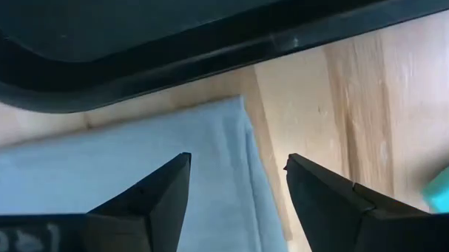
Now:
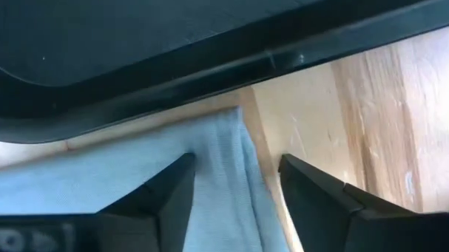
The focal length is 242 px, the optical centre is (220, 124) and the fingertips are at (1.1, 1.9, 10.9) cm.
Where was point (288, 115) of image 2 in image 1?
[285, 92]
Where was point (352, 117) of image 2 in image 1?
[339, 95]
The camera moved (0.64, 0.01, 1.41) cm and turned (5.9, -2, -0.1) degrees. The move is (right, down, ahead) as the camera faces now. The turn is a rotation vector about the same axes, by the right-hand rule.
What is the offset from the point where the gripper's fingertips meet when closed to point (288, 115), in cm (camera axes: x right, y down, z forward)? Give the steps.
In image 1: (285, 92)
Lens distortion: small
Without the rotation = (285, 92) rotated by (-5.9, 2, 0.1) degrees = (294, 117)
Parallax in x = 294 - 288 = 6 px, too small to triangulate
Estimated depth ≈ 9.6 cm
Right of the camera = (x - centre x) × depth / focal length = (288 - 220) × 9.6 / 242 = 2.7 cm
Down from the camera = (y - centre y) × depth / focal length = (115 - 124) × 9.6 / 242 = -0.4 cm
From the fingertips = (right, down, depth) - fingertips = (2.7, -0.4, 9.6) - (1.1, 1.9, 10.9) = (1.6, -2.3, -1.3) cm
Would closing now pinch that exact spot? no
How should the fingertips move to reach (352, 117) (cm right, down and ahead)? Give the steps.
In image 1: (339, 95)
Lens distortion: small
Without the rotation = (339, 95) rotated by (-5.9, 2, 0.1) degrees = (349, 120)
Parallax in x = 349 - 352 = -3 px, too small to triangulate
Estimated depth ≈ 9.4 cm
Right of the camera = (x - centre x) × depth / focal length = (352 - 220) × 9.4 / 242 = 5.1 cm
Down from the camera = (y - centre y) × depth / focal length = (117 - 124) × 9.4 / 242 = -0.3 cm
From the fingertips = (right, down, depth) - fingertips = (5.1, -0.3, 9.4) - (1.1, 1.9, 10.9) = (4.0, -2.2, -1.5) cm
Would closing now pinch that exact spot? no
